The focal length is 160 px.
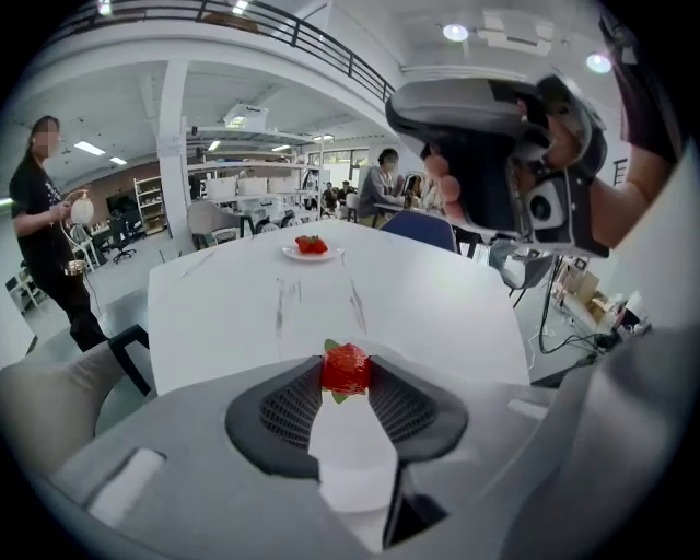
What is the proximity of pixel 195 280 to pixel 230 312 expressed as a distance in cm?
14.3

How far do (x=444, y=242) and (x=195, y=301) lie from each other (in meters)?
0.882

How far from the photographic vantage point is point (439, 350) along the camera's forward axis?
0.178m

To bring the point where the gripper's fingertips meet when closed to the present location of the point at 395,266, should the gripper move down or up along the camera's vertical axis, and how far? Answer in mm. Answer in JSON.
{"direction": "up", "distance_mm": 79}

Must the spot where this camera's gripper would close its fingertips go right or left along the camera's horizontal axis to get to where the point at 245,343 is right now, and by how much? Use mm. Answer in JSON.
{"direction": "left", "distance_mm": 125}

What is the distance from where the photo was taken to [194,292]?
0.734ft

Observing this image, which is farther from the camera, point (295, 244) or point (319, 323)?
point (295, 244)

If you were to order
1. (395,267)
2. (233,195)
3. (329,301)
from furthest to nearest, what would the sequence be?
(233,195) → (395,267) → (329,301)

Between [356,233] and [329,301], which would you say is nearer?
[329,301]

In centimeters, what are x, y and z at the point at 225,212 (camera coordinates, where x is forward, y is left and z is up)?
(113.2, 100.4, 53.7)

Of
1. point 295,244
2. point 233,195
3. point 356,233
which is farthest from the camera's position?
point 233,195

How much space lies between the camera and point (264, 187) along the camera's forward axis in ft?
6.215

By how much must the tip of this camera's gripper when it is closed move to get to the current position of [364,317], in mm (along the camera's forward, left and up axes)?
(111, -16, -2)

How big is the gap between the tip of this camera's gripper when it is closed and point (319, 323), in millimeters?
106

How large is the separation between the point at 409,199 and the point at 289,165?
1.697 m

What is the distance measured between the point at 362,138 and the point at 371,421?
6.472 m

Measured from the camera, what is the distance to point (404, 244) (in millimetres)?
509

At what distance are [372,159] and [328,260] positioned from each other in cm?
591.4

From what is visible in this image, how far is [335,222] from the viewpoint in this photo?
2.235ft

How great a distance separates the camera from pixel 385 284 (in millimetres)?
296

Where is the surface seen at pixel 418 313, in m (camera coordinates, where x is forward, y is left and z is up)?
(0.235, -0.107, -0.054)

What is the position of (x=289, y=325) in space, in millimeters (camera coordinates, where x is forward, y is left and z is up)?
(198, 74, -61)

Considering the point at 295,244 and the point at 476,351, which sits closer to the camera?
the point at 476,351

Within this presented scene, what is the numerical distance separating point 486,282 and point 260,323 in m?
0.480

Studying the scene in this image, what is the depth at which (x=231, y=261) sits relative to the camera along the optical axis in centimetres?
32.3

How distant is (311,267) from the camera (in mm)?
328

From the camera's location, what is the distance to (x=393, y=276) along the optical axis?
1.072ft
